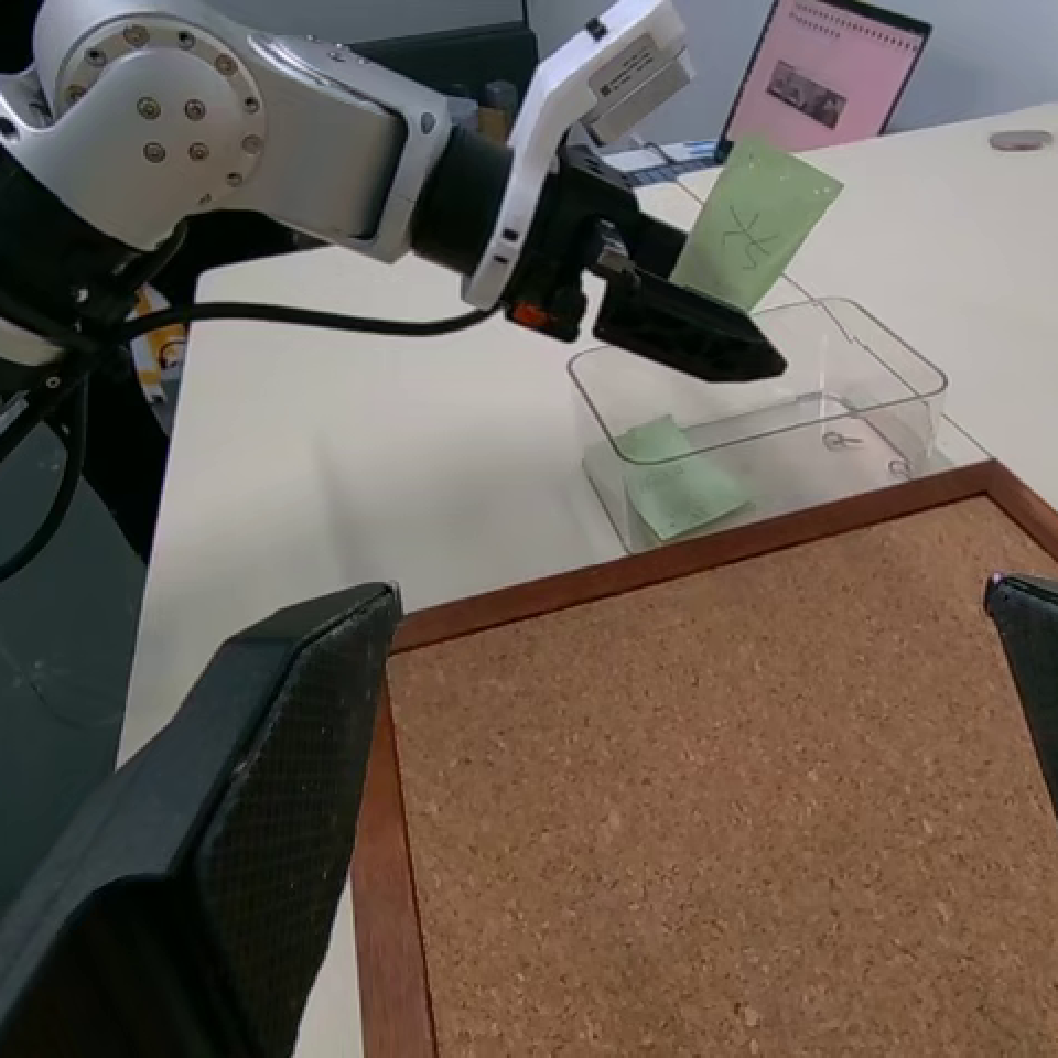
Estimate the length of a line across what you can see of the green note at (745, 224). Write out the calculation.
Actual span ≈ 4.0 cm
Edges: (703, 202), (796, 252)
Span in pixels = √((796 − 703)² + (252 − 202)²) = 106 px
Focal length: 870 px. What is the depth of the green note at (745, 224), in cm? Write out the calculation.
Distance from the camera = focal length × actual span / span in pixels = 870 × 4.0 / 106 = 32.8 cm
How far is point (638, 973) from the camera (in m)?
0.23
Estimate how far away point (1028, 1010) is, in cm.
21.0
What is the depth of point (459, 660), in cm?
32.0
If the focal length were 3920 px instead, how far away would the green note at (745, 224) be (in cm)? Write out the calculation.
Distance from the camera = focal length × actual span / span in pixels = 3920 × 4.0 / 106 = 147.9 cm
